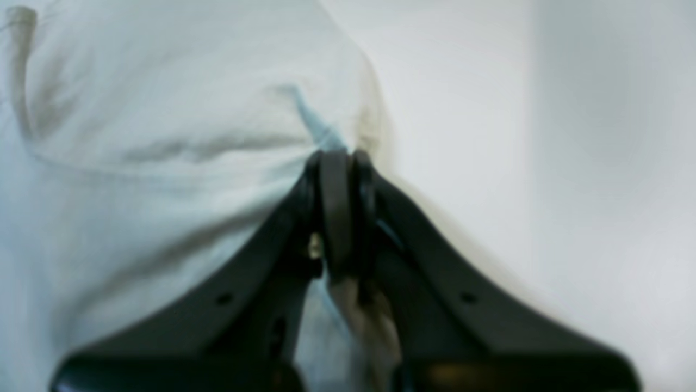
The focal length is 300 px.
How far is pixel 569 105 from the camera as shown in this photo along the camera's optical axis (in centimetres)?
10.2

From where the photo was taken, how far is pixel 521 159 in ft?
0.333

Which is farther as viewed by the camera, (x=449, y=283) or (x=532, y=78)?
(x=532, y=78)

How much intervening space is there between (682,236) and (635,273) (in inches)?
0.72

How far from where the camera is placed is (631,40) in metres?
0.101

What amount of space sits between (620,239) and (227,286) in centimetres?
11.5

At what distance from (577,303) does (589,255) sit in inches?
0.62

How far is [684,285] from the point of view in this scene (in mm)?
87

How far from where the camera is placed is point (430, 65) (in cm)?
11.3

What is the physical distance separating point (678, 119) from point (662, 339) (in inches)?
2.74

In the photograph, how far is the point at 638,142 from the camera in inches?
3.79

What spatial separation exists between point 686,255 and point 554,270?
3.8 cm

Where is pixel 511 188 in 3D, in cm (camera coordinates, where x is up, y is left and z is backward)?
(0.3, -5.5, -10.1)

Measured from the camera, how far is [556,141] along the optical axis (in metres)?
0.101

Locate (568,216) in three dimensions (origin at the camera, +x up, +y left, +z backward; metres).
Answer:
(-0.007, -0.071, -0.096)

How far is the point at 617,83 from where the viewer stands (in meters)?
0.100

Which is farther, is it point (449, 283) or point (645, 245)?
point (645, 245)

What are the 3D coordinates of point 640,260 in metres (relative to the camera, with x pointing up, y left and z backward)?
(-0.020, -0.090, -0.091)

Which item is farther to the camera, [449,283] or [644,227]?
[644,227]

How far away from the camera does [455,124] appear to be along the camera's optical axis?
0.108 meters
